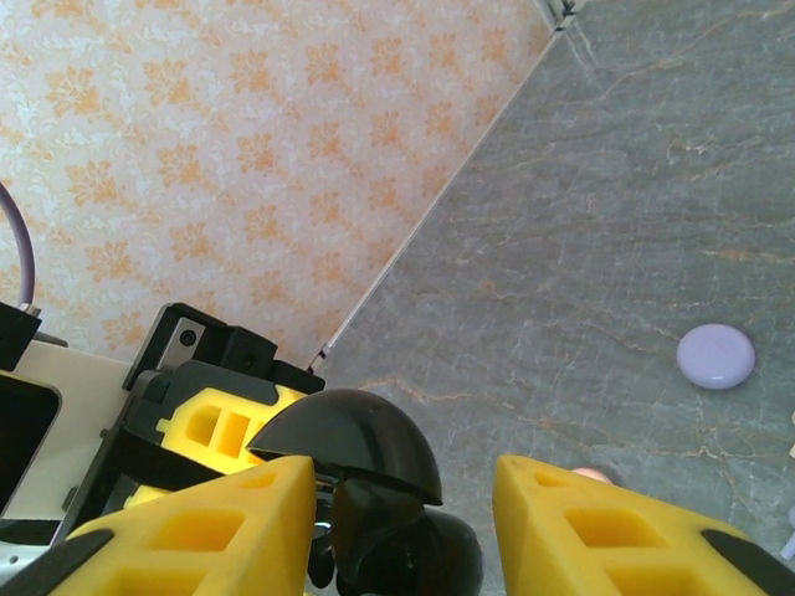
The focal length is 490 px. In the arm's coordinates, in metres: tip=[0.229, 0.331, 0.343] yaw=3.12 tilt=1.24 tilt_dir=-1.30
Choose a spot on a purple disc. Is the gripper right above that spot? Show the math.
Purple disc: at (716, 359)
Going straight down, the gripper lands at: (404, 476)
Error right in the image ≈ 0.044 m
Error up in the image ≈ 0.152 m
Image right, in the arm's axes = (cos(yaw), sin(yaw)) = (cos(3.12), sin(3.12)) = (-1.000, 0.022)
Image up, in the arm's axes = (-sin(yaw), cos(yaw)) = (-0.022, -1.000)
Move = error right × image right + error up × image up = 0.044 × (-1.000, 0.022) + 0.152 × (-0.022, -1.000) = (-0.047, -0.151) m
New position = tip + move = (0.229, 0.331) + (-0.047, -0.151) = (0.182, 0.180) m
Distance to move = √((-0.047)² + (-0.151)²) = 0.158 m
Lined up (within 0.02 m)? 0.158 ≥ 0.02, so no
